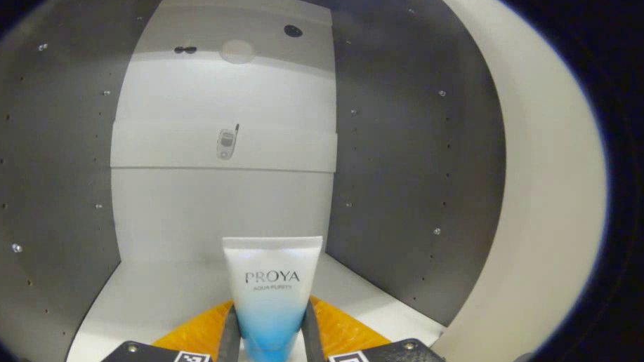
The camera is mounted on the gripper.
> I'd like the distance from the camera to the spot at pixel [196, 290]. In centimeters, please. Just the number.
22
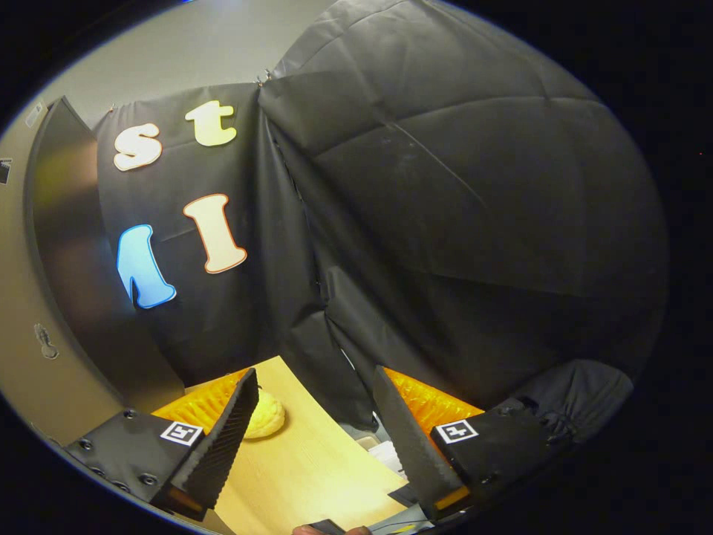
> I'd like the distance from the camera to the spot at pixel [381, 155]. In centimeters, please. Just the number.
44
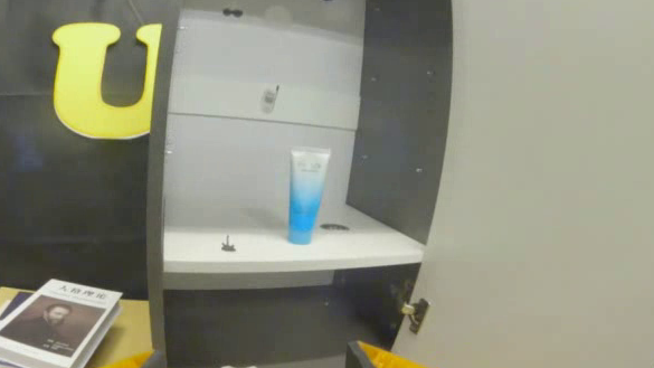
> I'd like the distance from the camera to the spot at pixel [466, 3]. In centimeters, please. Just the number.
43
